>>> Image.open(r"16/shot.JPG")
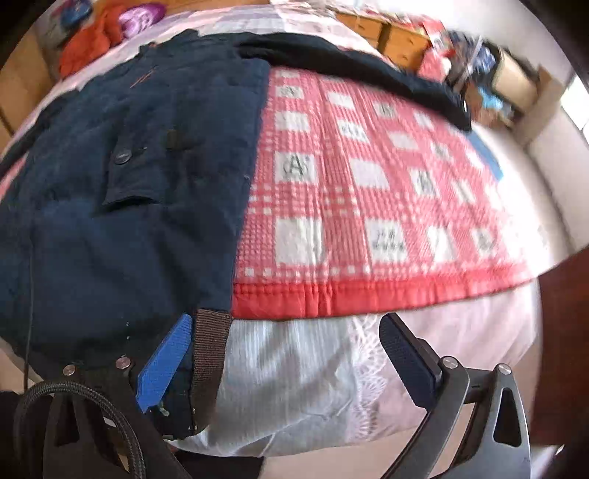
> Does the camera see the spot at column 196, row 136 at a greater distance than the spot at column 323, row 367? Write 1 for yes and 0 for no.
1
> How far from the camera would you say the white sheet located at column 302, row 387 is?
The depth is 15.0 centimetres.
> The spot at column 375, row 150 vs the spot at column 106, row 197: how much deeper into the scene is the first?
It's 10.2 centimetres deeper.
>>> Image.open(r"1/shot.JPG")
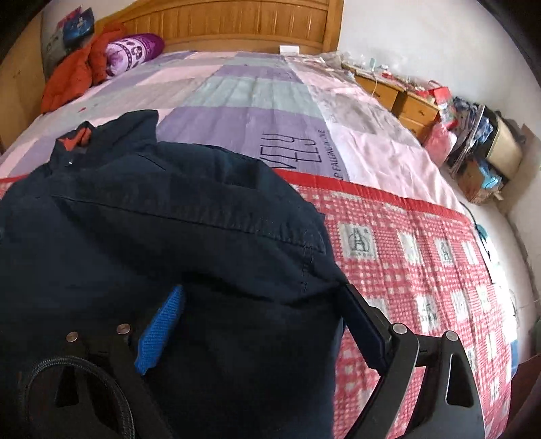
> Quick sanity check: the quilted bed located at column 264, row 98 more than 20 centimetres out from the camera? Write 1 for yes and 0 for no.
1
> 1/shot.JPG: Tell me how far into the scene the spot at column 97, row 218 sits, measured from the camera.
It's about 9.5 centimetres away.
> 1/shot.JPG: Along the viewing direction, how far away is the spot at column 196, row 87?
The camera is 46.1 centimetres from the spot at column 196, row 87.
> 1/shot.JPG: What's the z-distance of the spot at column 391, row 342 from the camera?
Looks like 6.1 centimetres.
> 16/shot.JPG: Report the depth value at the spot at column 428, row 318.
Maybe 17.9 centimetres.
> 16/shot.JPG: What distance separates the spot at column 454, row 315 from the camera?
About 18.1 centimetres.
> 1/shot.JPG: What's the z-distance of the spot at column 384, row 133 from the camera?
Roughly 41.4 centimetres from the viewpoint.
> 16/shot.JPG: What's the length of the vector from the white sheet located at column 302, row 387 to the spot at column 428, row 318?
Estimated: 13.2 centimetres.
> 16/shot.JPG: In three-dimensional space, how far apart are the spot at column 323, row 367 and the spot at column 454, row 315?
Close to 14.7 centimetres.
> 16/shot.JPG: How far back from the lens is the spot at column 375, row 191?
Approximately 22.7 centimetres.
